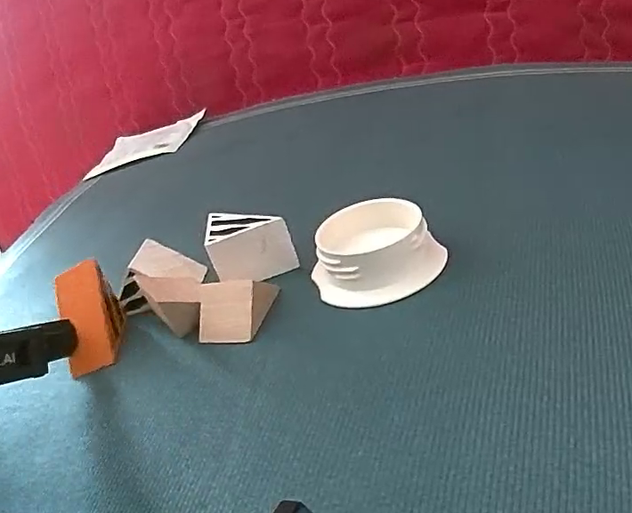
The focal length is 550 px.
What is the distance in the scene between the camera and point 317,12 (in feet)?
1.929

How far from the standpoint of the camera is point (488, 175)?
1.041 feet

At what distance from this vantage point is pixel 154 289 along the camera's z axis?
262mm

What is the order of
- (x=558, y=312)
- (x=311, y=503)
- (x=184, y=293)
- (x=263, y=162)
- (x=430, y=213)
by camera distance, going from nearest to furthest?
(x=311, y=503), (x=558, y=312), (x=184, y=293), (x=430, y=213), (x=263, y=162)

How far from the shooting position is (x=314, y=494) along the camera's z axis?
6.37 inches

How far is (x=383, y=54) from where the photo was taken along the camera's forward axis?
0.588m

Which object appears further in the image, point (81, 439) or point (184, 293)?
point (184, 293)

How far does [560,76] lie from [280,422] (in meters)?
0.431

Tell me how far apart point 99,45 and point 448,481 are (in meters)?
0.742

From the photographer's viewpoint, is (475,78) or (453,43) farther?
(453,43)

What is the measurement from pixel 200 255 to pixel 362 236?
0.408ft

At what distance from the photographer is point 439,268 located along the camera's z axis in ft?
0.799

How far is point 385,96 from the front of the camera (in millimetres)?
527

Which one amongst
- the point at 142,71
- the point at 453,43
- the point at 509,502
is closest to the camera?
the point at 509,502

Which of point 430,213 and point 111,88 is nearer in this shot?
point 430,213

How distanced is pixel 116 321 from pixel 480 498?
0.212 metres

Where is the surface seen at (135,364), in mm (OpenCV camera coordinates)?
(-91, 48, 261)

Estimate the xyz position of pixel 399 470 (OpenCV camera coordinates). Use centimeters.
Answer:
(2.4, 6.6, 15.9)

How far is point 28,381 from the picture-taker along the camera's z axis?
287mm

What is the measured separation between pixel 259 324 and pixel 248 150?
276mm

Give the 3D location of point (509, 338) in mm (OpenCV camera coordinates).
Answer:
(72, 30, 194)

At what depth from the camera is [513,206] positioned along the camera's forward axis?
0.279 meters

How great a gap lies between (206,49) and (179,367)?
0.513 m
